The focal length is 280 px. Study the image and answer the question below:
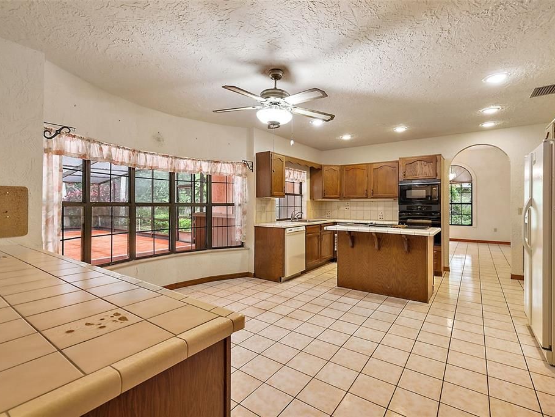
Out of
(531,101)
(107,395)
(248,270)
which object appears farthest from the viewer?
(248,270)

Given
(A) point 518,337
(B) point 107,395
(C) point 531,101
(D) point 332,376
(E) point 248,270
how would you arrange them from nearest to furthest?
1. (B) point 107,395
2. (D) point 332,376
3. (A) point 518,337
4. (C) point 531,101
5. (E) point 248,270

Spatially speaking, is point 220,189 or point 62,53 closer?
point 62,53

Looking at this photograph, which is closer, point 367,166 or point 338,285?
point 338,285

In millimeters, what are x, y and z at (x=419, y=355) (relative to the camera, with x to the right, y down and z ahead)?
(1162, 1200, 2336)

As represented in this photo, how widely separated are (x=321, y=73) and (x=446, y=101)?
182 cm

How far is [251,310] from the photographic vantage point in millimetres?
3316

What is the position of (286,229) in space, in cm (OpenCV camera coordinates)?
(13, 33, 454)

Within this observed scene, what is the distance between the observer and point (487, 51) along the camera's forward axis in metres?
2.39

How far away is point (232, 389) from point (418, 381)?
1295 mm

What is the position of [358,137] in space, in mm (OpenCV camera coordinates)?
(1552, -1362, 5505)

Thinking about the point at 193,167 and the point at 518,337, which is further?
the point at 193,167

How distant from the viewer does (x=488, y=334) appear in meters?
2.72

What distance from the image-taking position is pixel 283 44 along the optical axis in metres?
2.28

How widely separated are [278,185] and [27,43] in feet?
11.3

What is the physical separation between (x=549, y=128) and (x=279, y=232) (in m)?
3.85

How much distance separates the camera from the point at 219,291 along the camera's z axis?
4.02 metres

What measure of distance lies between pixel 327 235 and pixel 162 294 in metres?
5.03

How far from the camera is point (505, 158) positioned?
27.5 feet

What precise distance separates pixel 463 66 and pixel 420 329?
253 centimetres

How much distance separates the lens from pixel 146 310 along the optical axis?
93cm

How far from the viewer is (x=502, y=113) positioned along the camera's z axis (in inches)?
157

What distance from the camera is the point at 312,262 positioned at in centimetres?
534
